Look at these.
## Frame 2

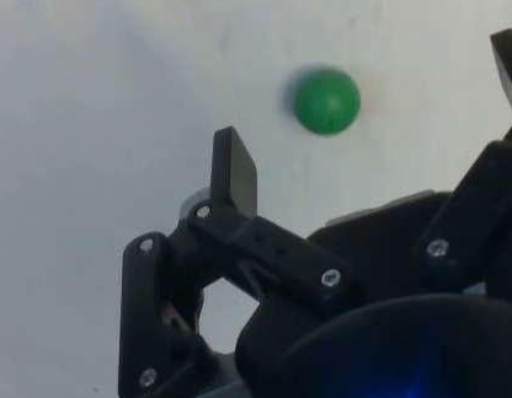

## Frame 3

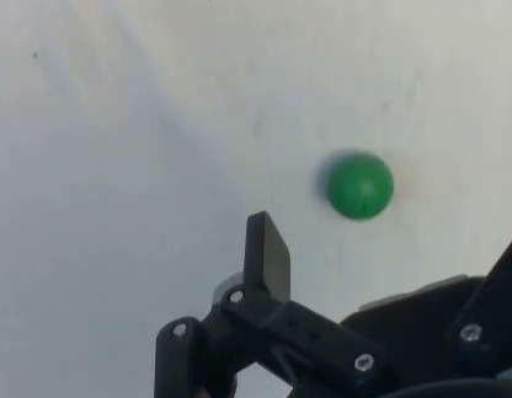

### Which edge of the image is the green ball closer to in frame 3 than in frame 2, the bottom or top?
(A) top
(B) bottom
B

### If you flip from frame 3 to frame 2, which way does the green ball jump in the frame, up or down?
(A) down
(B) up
B

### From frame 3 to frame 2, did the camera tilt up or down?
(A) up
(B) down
B

